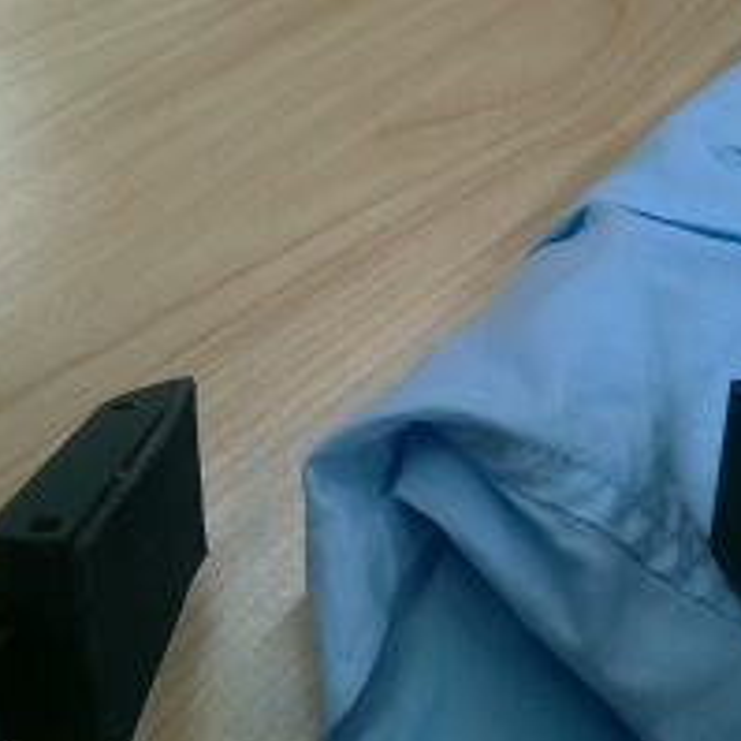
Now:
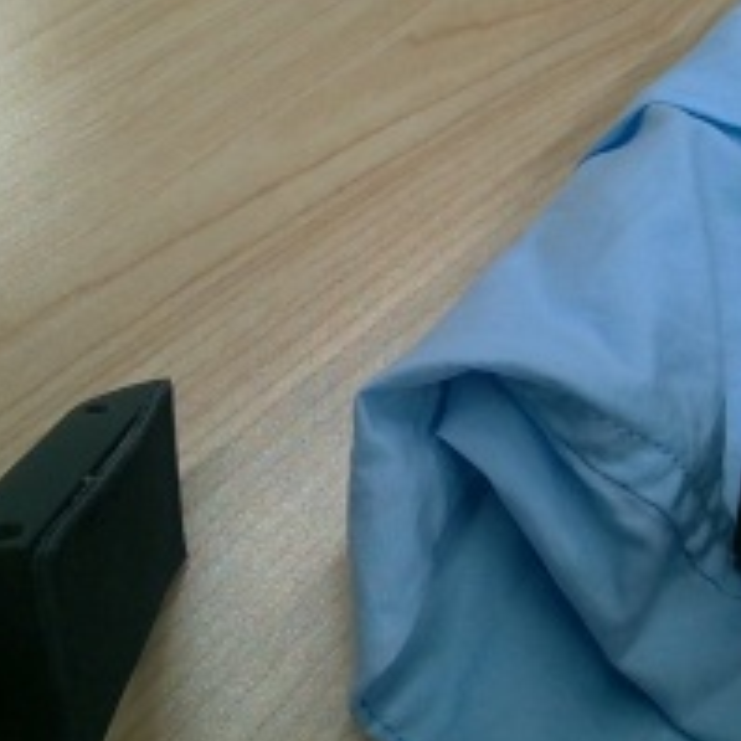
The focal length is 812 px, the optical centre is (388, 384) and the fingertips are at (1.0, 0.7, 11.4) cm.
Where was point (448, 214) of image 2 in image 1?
[411, 295]
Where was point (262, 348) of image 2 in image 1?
[236, 419]
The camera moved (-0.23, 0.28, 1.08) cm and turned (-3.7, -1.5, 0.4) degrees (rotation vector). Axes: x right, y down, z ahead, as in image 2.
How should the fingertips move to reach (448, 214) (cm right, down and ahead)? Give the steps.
Same point in image 1: (411, 295)
Lens distortion: small
Corrected for the turn = (411, 295) rotated by (3.7, 1.5, -0.4) degrees = (432, 241)
Shift in y = 241 − 214 = 27 px
Pixels from centre = 241 − 384 = -143 px
Depth = (focal length × move down − pixels from centre × move ahead) / shift = (812 × 0.28 − (-143) × 1.08) / 27 = (227.36 − (-154.44)) / 27 = 381.8 / 27 = 14.1 cm
Right of the camera = (x − centre x) × depth / focal length = (448 − 388) × 14.1 / 812 = 1.0 cm
Down from the camera = (y − centre y) × depth / focal length = (214 − 384) × 14.1 / 812 = -3.0 cm
Offset = (right, down, depth) − fingertips = (1.0, -3.0, 14.1) − (1.0, 0.7, 11.4) = (0.0, -3.7, 2.7) cm
Is that point where the fingertips would close? no
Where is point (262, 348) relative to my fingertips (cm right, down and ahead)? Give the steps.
Same point in image 1: (236, 419)
Lens distortion: small
Corrected for the turn = (236, 419) rotated by (3.7, 1.5, -0.4) degrees = (258, 367)
Shift in y = 367 − 348 = 19 px
Pixels from centre = 367 − 384 = -17 px
Depth = (focal length × move down − pixels from centre × move ahead) / shift = (812 × 0.28 − (-17) × 1.08) / 19 = (227.36 − (-18.36)) / 19 = 245.72 / 19 = 12.9 cm
Right of the camera = (x − centre x) × depth / focal length = (262 − 388) × 12.9 / 812 = -2.0 cm
Down from the camera = (y − centre y) × depth / focal length = (348 − 384) × 12.9 / 812 = -0.6 cm
Offset = (right, down, depth) − fingertips = (-2.0, -0.6, 12.9) − (1.0, 0.7, 11.4) = (-3.0, -1.3, 1.5) cm
Is that point where the fingertips would close? no
